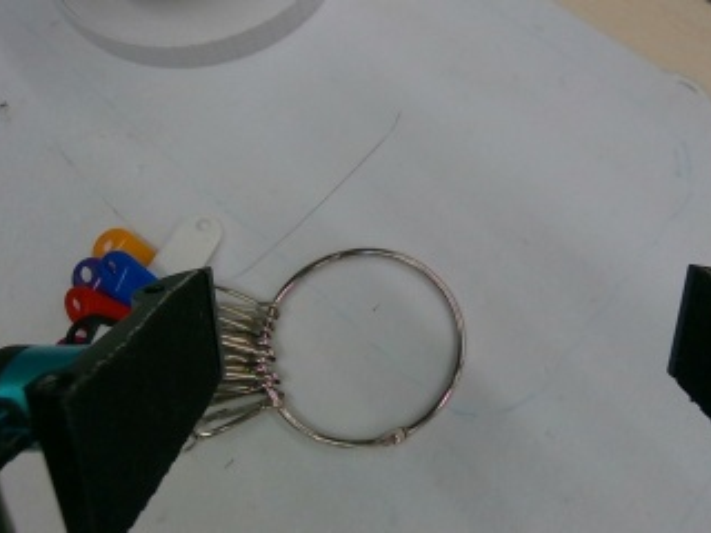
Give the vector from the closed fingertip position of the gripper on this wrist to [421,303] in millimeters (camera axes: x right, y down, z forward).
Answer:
(11, 10, 100)

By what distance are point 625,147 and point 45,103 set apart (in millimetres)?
297

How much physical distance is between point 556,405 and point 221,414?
138mm

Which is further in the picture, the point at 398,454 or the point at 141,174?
the point at 141,174

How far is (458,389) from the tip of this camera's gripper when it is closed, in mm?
101

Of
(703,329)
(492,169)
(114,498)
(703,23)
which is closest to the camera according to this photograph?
(114,498)

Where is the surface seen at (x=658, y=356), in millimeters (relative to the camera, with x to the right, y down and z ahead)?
(127, 38, 193)

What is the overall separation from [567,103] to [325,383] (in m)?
0.18

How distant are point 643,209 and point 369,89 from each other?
145 millimetres

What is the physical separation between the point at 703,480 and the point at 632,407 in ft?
0.12

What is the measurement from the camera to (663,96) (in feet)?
0.75

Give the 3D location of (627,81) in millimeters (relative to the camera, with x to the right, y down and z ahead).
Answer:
(138, -94, 232)

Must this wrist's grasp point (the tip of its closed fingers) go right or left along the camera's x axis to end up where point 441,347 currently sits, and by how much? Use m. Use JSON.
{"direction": "right", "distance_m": 0.019}

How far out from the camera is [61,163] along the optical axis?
0.25 m

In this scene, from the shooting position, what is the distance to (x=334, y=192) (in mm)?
232

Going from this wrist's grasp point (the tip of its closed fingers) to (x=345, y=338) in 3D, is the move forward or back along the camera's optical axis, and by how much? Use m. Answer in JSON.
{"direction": "forward", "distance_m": 0.099}

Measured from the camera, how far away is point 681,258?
204mm

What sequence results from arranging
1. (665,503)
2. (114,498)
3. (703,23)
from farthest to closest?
(703,23) → (665,503) → (114,498)

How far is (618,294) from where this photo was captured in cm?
20.2

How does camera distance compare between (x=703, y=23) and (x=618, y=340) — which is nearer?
(x=618, y=340)

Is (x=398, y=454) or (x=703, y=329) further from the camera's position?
(x=398, y=454)

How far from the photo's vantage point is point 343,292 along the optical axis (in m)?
0.22

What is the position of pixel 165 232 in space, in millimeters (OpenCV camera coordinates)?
(-89, -16, 235)

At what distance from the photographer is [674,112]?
22.5 cm

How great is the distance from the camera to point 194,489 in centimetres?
19.8

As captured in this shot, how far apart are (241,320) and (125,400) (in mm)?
148

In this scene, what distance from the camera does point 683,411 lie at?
0.608 ft
